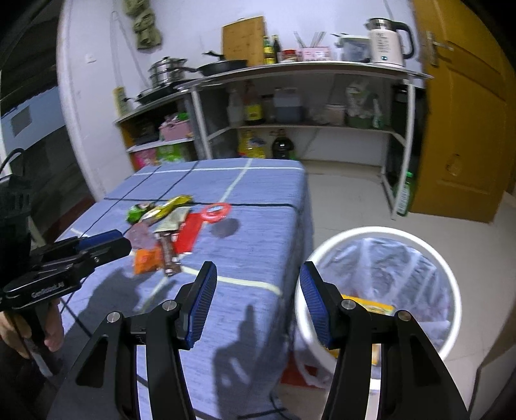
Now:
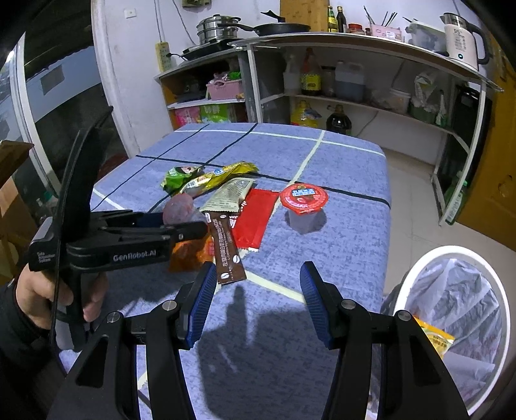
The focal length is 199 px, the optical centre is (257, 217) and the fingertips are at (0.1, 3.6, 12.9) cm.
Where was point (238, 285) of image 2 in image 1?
[177, 275]
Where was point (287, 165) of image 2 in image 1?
[217, 192]
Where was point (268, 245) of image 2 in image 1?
[197, 248]
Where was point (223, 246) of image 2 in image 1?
[167, 253]
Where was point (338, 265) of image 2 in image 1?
[244, 254]
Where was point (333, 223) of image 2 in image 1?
[244, 228]
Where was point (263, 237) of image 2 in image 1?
[195, 244]
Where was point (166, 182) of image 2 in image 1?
[128, 216]
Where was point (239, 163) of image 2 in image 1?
[179, 196]
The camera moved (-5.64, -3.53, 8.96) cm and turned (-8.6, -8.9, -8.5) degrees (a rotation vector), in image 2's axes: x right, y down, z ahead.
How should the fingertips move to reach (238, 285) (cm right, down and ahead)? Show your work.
In image 1: (177, 275)
Lens distortion: small
Corrected for the turn = (177, 275) rotated by (8.6, 8.9, 8.5) degrees = (208, 233)
Shift in y = 233 - 285 = -52 px
Pixels from centre = 233 - 217 = 16 px
Depth = (focal length · move down - pixels from centre · move ahead) / shift = (199 · (-3.53) - 16 · 8.96) / (-52) = (-702.47 - 143.36) / (-52) = -845.83 / (-52) = 16.3 cm
Right of the camera ≈ -1.6 cm
Down from the camera ≈ 5.8 cm
From the fingertips = (right, down, depth) - fingertips = (-1.6, 5.8, 16.3) - (0.1, 3.6, 12.9) = (-1.7, 2.2, 3.4) cm
If I closed now, would that point be between the fingertips? no
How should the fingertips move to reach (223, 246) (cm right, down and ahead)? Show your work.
In image 1: (167, 253)
Lens distortion: too large to triangulate
Depth by eye ≈ 19.5 cm
Right of the camera = (x - centre x) · depth / focal length = (223 - 257) · 19.5 / 199 = -3.3 cm
Down from the camera = (y - centre y) · depth / focal length = (246 - 217) · 19.5 / 199 = 2.8 cm
From the fingertips = (right, down, depth) - fingertips = (-3.3, 2.8, 19.5) - (0.1, 3.6, 12.9) = (-3.4, -0.8, 6.6) cm
If I closed now, would that point be between the fingertips? no
